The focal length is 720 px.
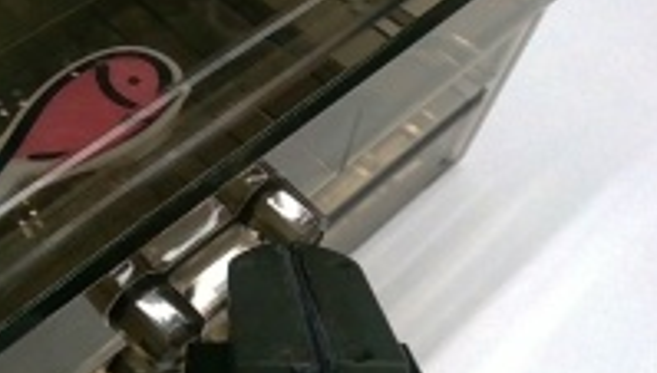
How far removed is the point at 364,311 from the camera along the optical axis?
9.1 centimetres

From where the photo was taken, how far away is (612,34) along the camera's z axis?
0.285 meters

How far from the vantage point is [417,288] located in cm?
21.2

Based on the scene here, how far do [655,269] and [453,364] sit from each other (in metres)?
0.074

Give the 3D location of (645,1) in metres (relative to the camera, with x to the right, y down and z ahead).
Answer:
(0.118, -0.069, 0.298)

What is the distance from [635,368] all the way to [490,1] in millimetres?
116

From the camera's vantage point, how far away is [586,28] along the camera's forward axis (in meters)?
0.285

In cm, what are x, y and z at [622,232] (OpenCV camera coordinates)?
(9.0, 1.5, 23.6)

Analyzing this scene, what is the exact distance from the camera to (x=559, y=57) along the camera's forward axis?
0.274 meters

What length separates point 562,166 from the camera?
0.246 m

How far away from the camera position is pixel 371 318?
9.0 cm

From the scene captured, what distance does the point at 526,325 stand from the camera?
21.2 centimetres

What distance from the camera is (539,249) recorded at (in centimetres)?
22.7

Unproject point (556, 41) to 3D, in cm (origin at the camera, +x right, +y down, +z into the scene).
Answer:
(8.0, -5.1, 27.8)
